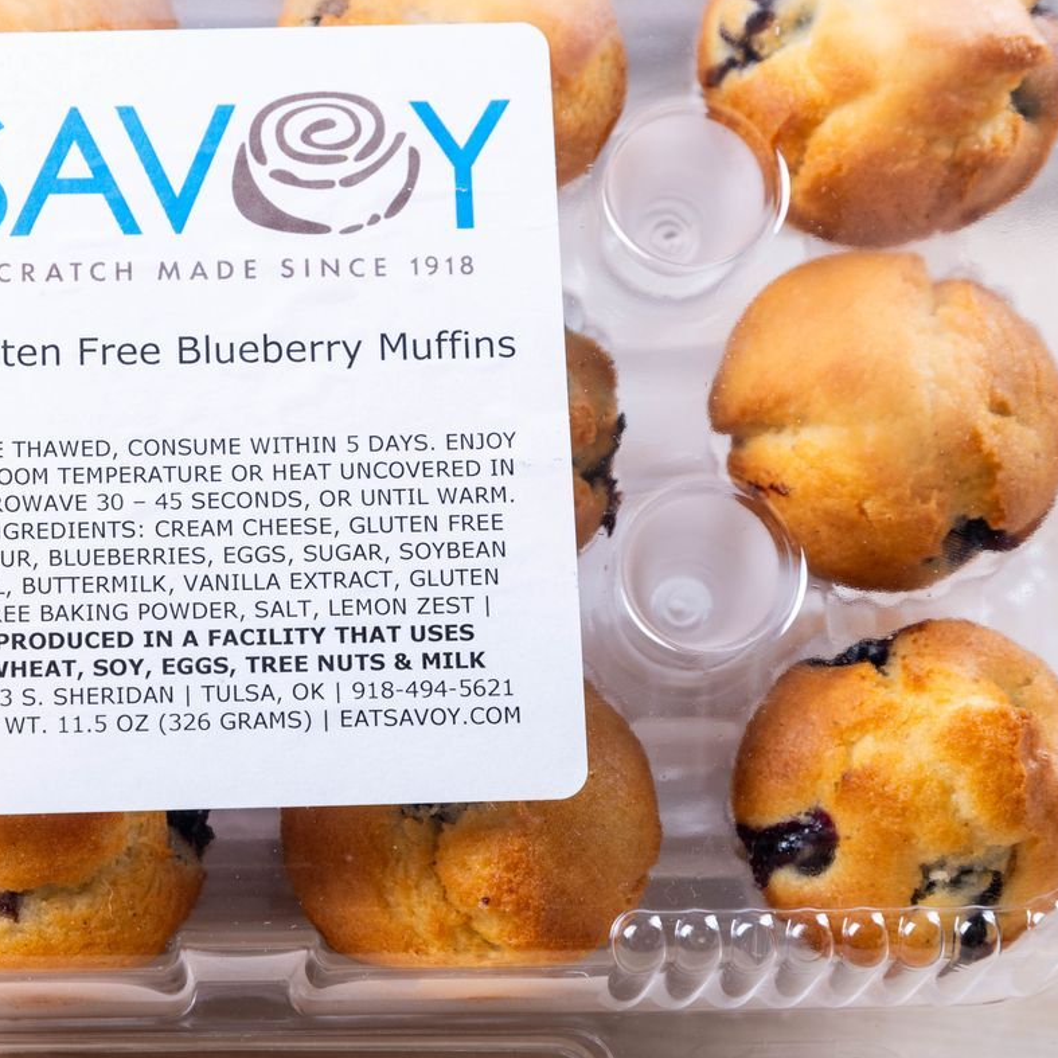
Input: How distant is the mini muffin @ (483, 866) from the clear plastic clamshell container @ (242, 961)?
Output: About 39 mm, straight-line.
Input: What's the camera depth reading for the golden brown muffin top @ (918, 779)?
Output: It's roughly 360 mm from the lens.
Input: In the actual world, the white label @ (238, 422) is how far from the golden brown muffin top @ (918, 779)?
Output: That's roughly 98 mm.
